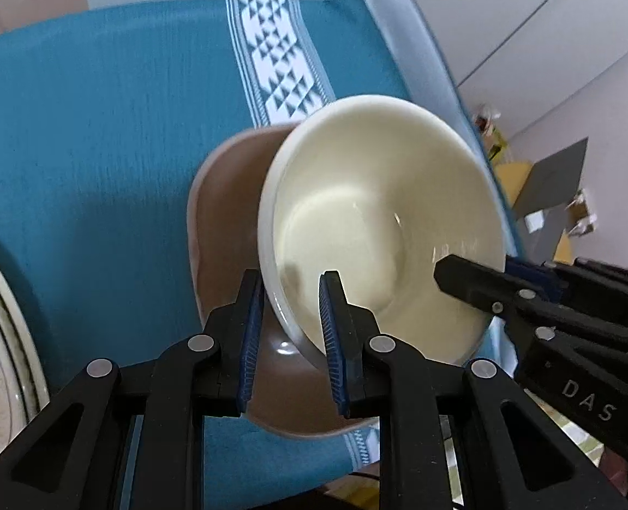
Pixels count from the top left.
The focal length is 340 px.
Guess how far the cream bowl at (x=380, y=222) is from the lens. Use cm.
17.1
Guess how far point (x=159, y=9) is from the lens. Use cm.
21.0
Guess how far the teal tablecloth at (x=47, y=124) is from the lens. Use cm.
16.2
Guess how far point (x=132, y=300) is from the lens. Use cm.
17.1
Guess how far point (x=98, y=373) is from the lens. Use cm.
6.3
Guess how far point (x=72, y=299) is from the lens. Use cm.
15.7
